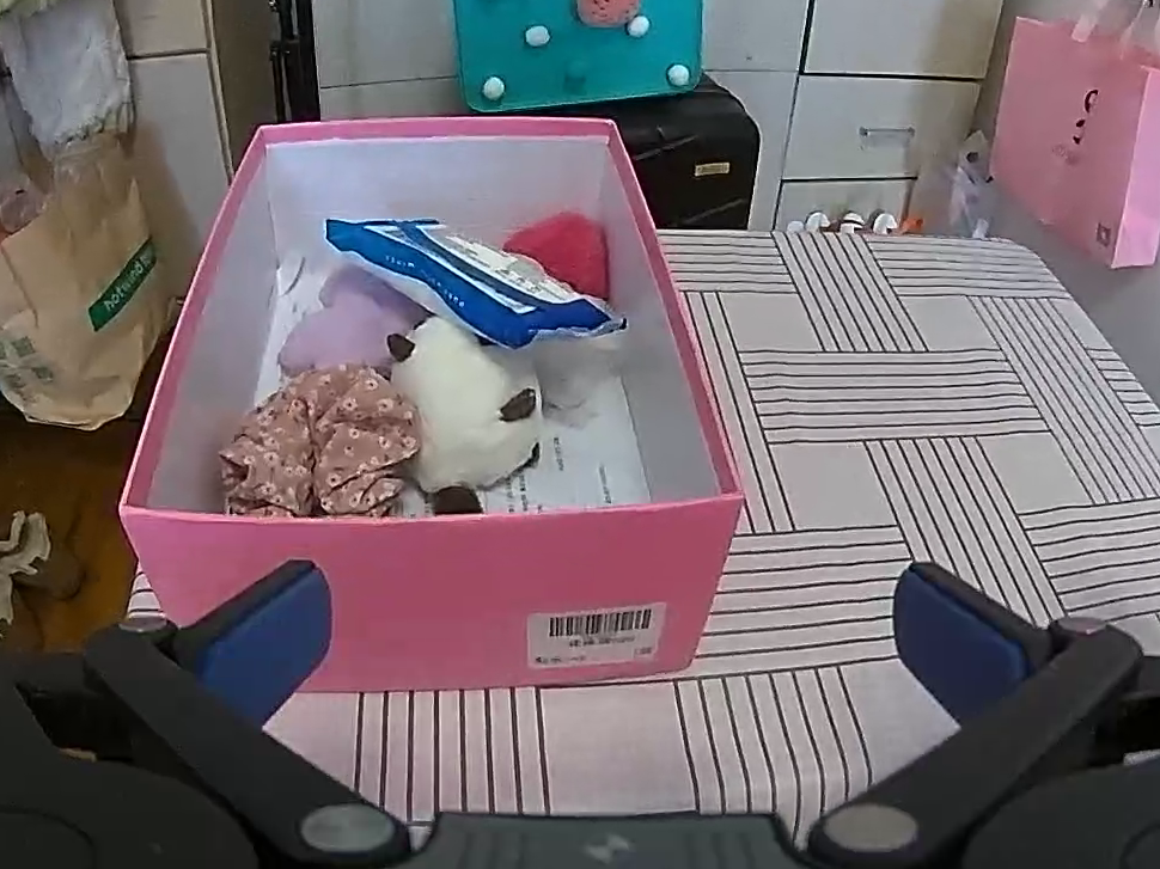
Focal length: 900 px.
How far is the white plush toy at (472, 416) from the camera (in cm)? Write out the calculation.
Actual size: about 7.6 cm
Endpoints: (450, 319), (488, 486)
Size in the image = sqrt((488 - 450)^2 + (486 - 319)^2) = 171 px
Distance = focal length * actual size / size in the image = 900 * 7.6 / 171 = 40.0 cm
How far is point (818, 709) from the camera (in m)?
0.338
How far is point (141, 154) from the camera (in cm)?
124.0
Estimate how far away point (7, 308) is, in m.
0.937
